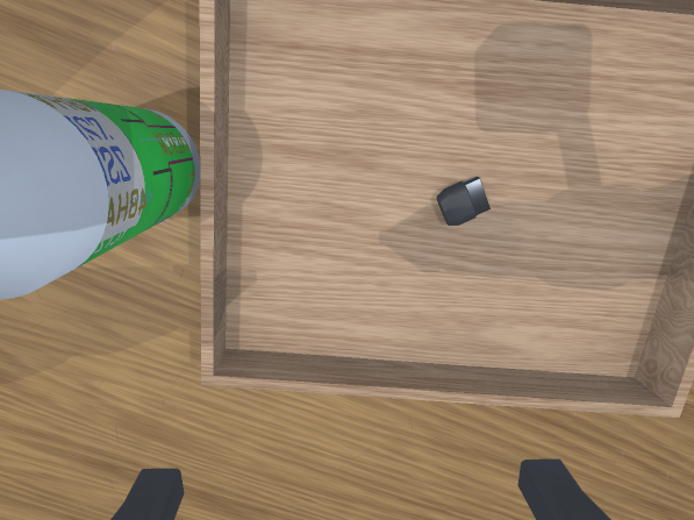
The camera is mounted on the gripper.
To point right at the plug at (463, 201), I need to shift eight centimetres to the right and two centimetres up.
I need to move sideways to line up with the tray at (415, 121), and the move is five centimetres to the right.
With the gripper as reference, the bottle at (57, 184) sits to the left.
